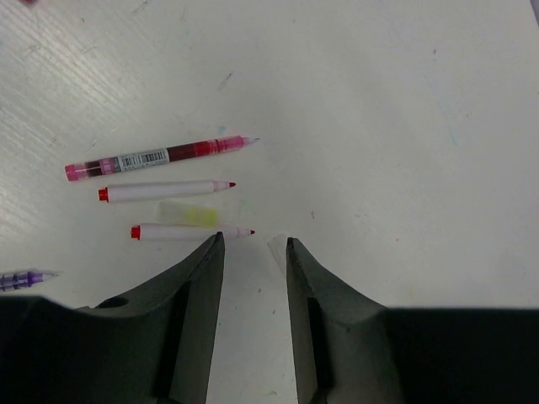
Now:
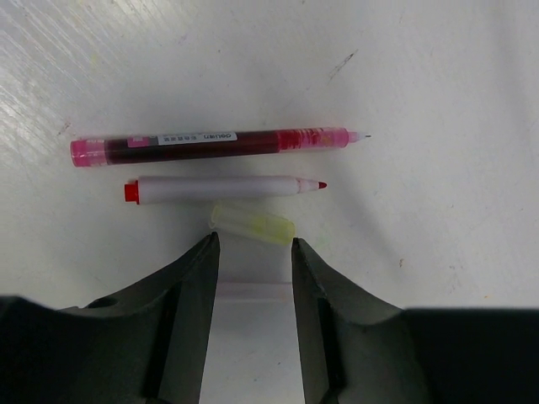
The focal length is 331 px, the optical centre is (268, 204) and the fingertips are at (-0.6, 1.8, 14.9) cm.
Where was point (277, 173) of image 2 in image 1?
[198, 178]
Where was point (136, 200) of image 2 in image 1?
[107, 200]
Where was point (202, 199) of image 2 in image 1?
[150, 197]
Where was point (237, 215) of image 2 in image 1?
[175, 209]
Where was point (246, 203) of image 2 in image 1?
[180, 199]
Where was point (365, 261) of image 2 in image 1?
[283, 220]
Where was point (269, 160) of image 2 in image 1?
[192, 166]
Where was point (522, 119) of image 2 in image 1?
[370, 100]
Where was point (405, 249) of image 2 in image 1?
[312, 204]
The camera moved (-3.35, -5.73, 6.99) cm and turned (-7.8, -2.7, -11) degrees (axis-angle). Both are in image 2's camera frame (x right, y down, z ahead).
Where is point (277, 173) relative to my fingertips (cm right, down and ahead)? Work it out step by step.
Match in image 1: (198, 178)
Lens distortion: small
With the camera's turn undone = (198, 178) rotated by (7.8, 2.7, 11) degrees = (223, 121)
Disparity in x = 223 - 277 = -54 px
Pixels from centre = 223 - 268 = -45 px
Depth = (focal length * move right - pixels from centre * move ahead) / disparity = (331 * (-3.35) - (-45) * 6.99) / (-54) = (-1108.85 - (-314.55)) / (-54) = -794.3 / (-54) = 14.7 cm
Right of the camera = (x - centre x) * depth / focal length = (277 - 268) * 14.7 / 331 = 0.4 cm
Down from the camera = (y - centre y) * depth / focal length = (173 - 204) * 14.7 / 331 = -1.4 cm
Offset = (right, down, depth) - fingertips = (0.4, -1.4, 14.7) - (-0.6, 1.8, 14.9) = (1.0, -3.2, -0.2) cm
Between the fingers? no
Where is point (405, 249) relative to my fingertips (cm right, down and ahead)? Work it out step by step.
Match in image 1: (312, 204)
Lens distortion: small
With the camera's turn undone = (312, 204) rotated by (7.8, 2.7, 11) degrees = (332, 169)
Disparity in y = 169 - 249 = -80 px
Pixels from centre = 169 - 204 = -35 px
Depth = (focal length * move down - pixels from centre * move ahead) / disparity = (331 * (-5.73) - (-35) * 6.99) / (-80) = (-1896.63 - (-244.65)) / (-80) = -1651.98 / (-80) = 20.6 cm
Right of the camera = (x - centre x) * depth / focal length = (405 - 268) * 20.6 / 331 = 8.5 cm
Down from the camera = (y - centre y) * depth / focal length = (249 - 204) * 20.6 / 331 = 2.8 cm
Offset = (right, down, depth) - fingertips = (8.5, 2.8, 20.6) - (-0.6, 1.8, 14.9) = (9.1, 1.0, 5.7) cm
Between the fingers? no
